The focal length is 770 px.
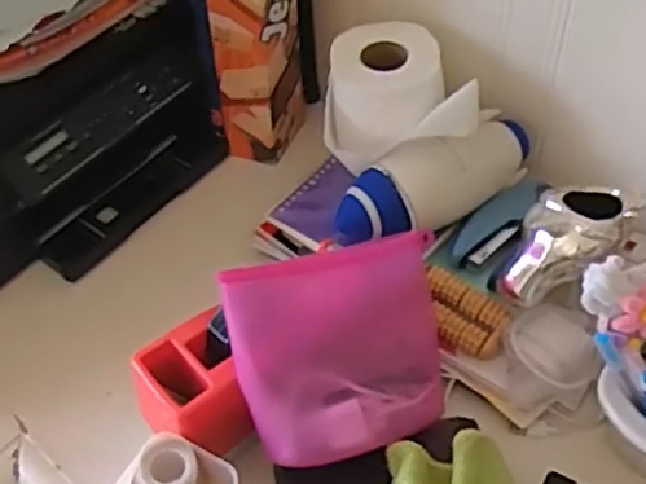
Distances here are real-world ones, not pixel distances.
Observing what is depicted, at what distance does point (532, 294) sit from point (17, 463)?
1.496 feet

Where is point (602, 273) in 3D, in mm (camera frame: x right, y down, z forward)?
(194, 21, 567)

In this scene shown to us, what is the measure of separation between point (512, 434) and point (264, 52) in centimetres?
41.5

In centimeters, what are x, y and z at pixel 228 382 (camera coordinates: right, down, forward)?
(-7.1, 10.4, 57.6)

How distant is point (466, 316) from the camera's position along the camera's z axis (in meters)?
0.678

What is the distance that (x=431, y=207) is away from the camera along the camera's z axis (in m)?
0.699

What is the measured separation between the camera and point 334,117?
751 millimetres

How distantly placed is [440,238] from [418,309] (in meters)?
0.119

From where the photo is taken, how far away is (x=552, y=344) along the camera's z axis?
64.7cm

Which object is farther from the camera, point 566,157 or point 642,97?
point 566,157

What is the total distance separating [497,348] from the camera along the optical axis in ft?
2.181

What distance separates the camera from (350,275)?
0.614 meters

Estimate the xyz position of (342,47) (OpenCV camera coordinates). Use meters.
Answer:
(0.017, -0.183, 0.721)

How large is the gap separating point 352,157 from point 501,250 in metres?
0.164

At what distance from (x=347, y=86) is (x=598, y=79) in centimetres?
21.6

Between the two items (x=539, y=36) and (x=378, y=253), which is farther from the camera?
(x=539, y=36)

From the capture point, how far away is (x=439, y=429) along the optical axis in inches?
23.81

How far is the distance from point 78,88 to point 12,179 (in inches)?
4.53

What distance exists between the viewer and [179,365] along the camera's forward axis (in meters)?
0.609

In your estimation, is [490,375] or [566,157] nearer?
[490,375]

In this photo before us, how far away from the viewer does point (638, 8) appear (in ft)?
2.047
